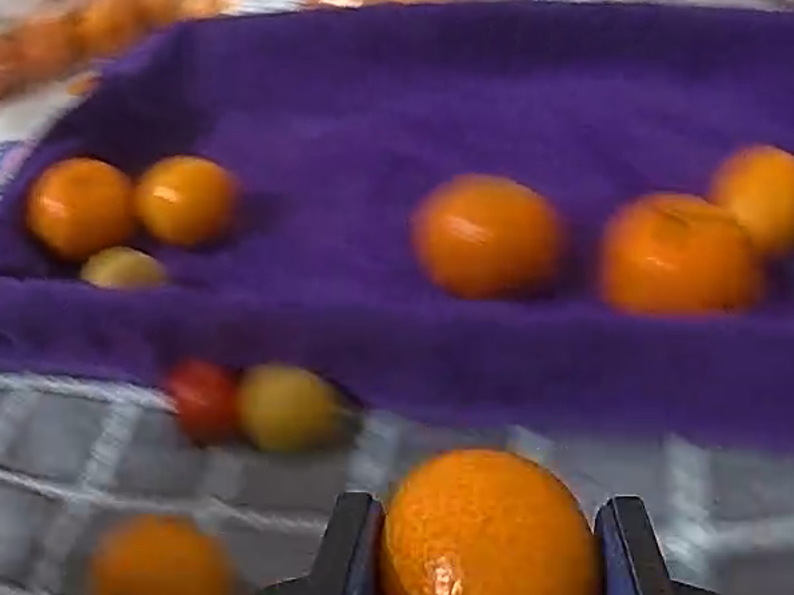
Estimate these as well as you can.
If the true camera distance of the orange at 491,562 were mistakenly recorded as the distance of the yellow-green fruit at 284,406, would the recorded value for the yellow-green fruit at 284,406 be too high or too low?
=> too low
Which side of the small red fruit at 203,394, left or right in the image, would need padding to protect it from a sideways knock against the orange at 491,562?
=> right
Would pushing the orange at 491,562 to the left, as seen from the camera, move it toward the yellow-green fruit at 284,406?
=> yes
